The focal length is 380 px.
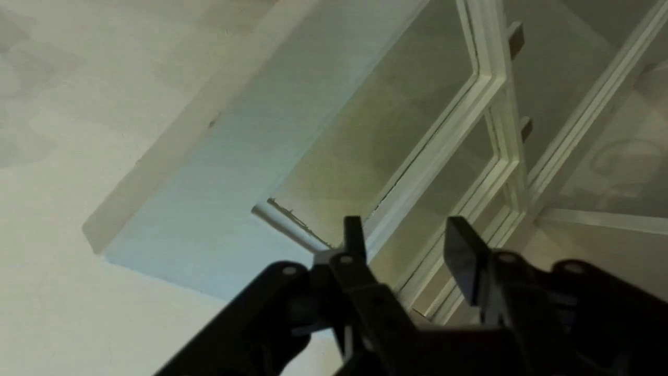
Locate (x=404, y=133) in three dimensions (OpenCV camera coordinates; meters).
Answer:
(0.102, -0.085, 0.569)

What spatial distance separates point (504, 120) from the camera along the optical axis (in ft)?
1.198

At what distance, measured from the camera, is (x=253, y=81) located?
7.34 inches

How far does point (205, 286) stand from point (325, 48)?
159 millimetres

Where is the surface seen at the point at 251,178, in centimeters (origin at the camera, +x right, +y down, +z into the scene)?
(-4.8, -0.7, 21.5)

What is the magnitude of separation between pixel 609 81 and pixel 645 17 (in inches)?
5.97

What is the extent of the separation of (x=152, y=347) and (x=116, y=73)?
1.182 ft

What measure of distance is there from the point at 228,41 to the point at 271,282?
1.569 feet

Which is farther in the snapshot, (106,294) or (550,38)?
(550,38)

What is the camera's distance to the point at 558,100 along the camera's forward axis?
0.621 m

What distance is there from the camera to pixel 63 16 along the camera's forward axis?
474 millimetres

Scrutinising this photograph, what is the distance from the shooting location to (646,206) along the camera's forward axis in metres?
0.637

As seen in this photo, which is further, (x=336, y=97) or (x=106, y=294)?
(x=106, y=294)

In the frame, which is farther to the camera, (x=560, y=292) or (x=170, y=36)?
(x=170, y=36)

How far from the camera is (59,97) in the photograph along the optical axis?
1.559ft

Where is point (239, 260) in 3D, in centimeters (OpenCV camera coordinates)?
(-6.2, 4.5, 24.4)

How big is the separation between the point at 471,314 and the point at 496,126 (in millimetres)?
276

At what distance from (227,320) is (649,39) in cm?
75.7

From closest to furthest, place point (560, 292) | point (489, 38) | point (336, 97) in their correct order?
point (560, 292)
point (336, 97)
point (489, 38)

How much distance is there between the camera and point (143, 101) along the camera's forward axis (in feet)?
1.623

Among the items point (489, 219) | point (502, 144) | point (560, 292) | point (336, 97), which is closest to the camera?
point (560, 292)

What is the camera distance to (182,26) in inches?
19.77

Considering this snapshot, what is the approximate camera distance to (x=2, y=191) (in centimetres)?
46.6
